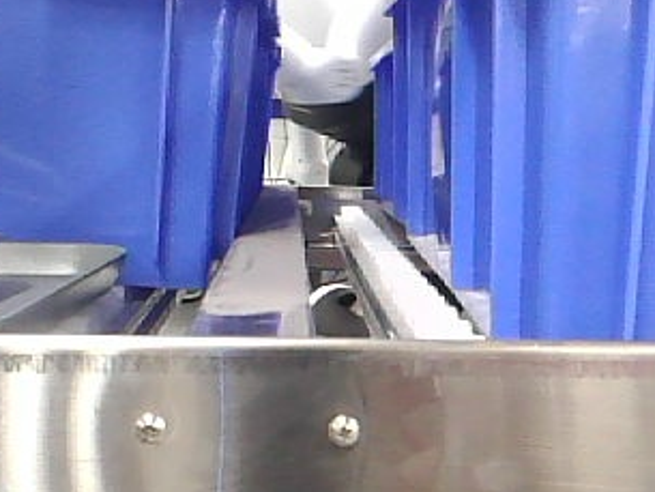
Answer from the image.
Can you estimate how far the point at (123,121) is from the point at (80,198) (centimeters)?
4.8 centimeters.
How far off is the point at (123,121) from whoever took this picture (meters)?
0.564 meters.
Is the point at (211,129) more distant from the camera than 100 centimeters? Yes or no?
No.
